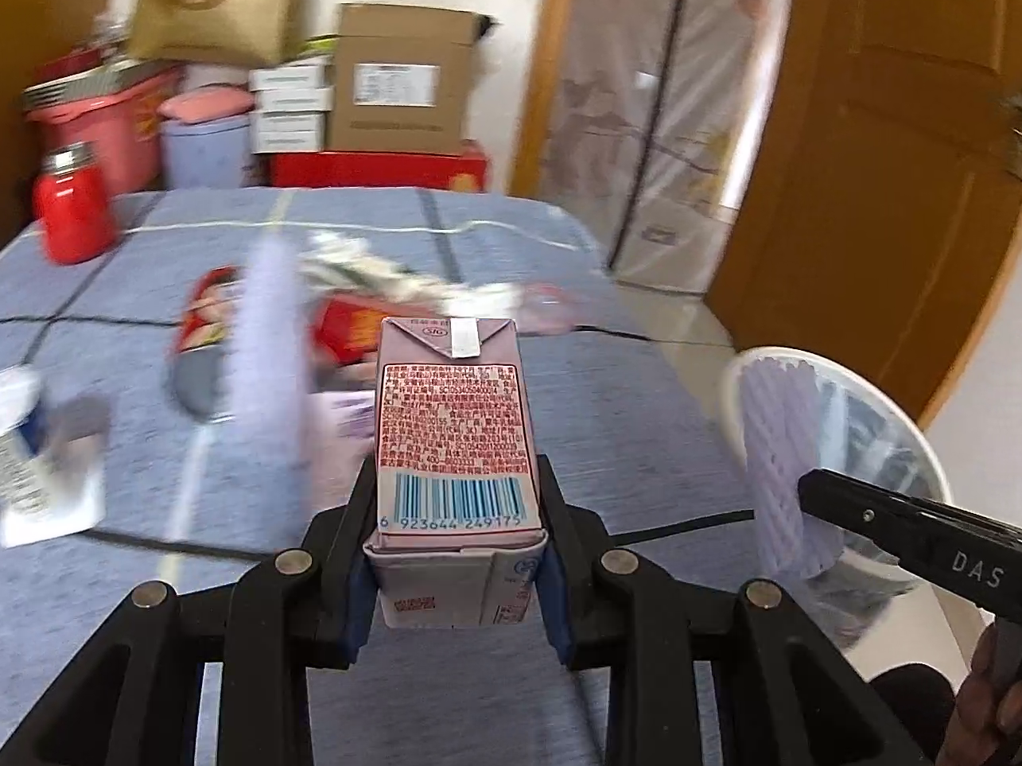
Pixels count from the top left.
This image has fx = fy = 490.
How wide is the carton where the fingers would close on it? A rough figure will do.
33 millimeters
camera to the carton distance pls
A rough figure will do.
100 millimeters
